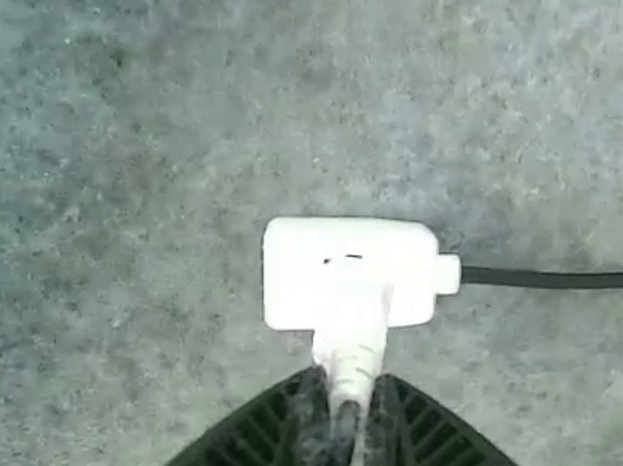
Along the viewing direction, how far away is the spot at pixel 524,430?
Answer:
23.2 cm.
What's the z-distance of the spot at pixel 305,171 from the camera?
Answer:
21.6 cm.
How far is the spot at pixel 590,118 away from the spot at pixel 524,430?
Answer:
10.4 cm.
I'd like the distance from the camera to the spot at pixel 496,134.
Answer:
20.8 cm.
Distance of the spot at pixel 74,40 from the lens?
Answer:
21.1 cm.
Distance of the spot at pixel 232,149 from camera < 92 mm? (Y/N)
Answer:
N.
